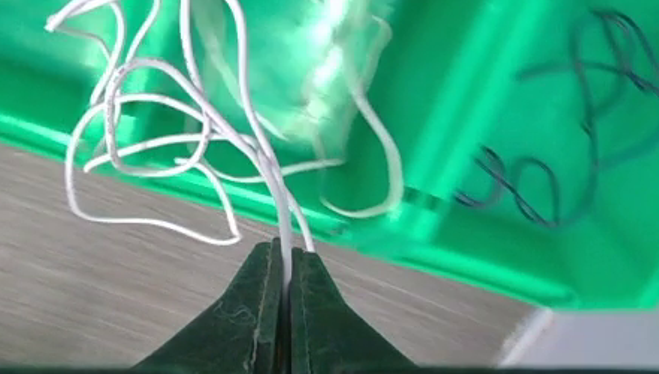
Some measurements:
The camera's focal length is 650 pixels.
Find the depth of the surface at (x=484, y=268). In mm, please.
Around 319mm.
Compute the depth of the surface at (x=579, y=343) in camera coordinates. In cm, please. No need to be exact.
It's roughly 40cm from the lens.
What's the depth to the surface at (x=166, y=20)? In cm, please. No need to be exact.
I'd say 22cm.
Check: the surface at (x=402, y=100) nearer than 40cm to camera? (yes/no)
yes
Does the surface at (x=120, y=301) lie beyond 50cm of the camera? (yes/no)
no
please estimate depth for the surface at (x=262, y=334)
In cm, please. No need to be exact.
Maybe 9cm.
